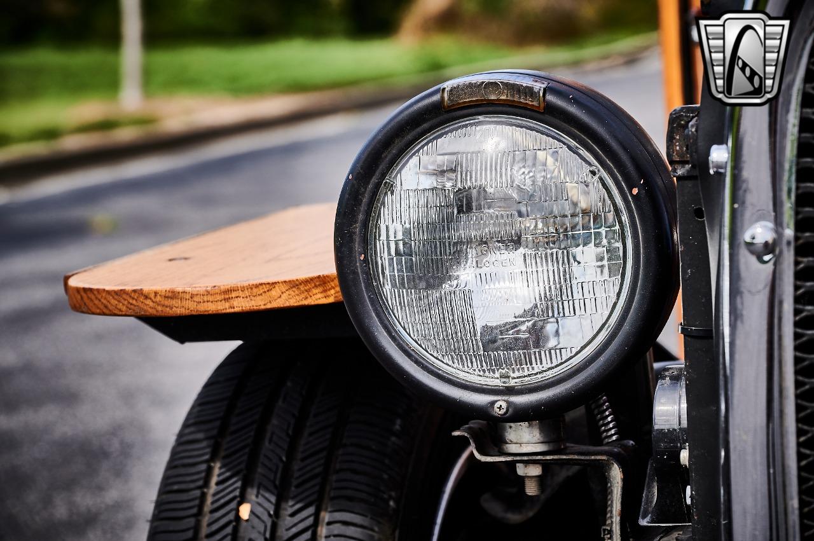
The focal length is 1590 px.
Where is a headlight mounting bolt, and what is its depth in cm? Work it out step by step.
Location: (531, 445)
Opposite edges: (526, 493), (535, 421)
Size in pixels = sqrt((535 - 526)^2 + (493 - 421)^2) = 73 px
Real size ≈ 5.1 cm
Distance = focal length * real size / size in pixels = 1590 * 5.1 / 73 = 111.1 cm
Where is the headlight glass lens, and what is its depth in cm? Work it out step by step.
Location: (500, 250)
Opposite edges: (444, 128), (554, 374)
Size in pixels = sqrt((554 - 444)^2 + (374 - 128)^2) = 269 px
Real size ≈ 17.8 cm
Distance = focal length * real size / size in pixels = 1590 * 17.8 / 269 = 105.2 cm
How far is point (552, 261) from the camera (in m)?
1.04
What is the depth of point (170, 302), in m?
1.16
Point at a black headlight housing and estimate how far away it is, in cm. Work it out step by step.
Location: (622, 175)
Opposite edges: (371, 351), (647, 136)
Size in pixels = sqrt((647 - 371)^2 + (351 - 136)^2) = 350 px
Real size ≈ 22.5 cm
Distance = focal length * real size / size in pixels = 1590 * 22.5 / 350 = 102.2 cm
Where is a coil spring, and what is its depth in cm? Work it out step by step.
Location: (605, 419)
Opposite edges: (598, 396), (611, 441)
Size in pixels = sqrt((611 - 598)^2 + (441 - 396)^2) = 47 px
Real size ≈ 3.6 cm
Distance = focal length * real size / size in pixels = 1590 * 3.6 / 47 = 121.8 cm
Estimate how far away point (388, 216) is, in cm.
106.5
